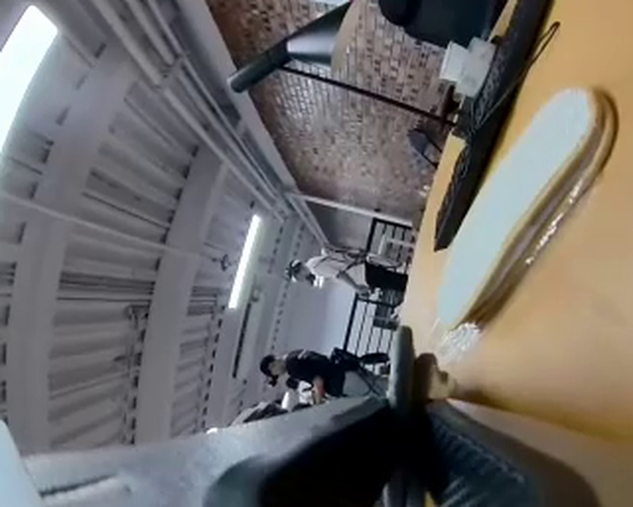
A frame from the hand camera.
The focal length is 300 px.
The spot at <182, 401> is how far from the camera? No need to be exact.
Approx. 400 centimeters.

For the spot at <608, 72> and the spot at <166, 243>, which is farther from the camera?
The spot at <166, 243>.

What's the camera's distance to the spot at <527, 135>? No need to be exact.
Approx. 19 centimeters.

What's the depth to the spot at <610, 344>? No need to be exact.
Approx. 10 centimeters.

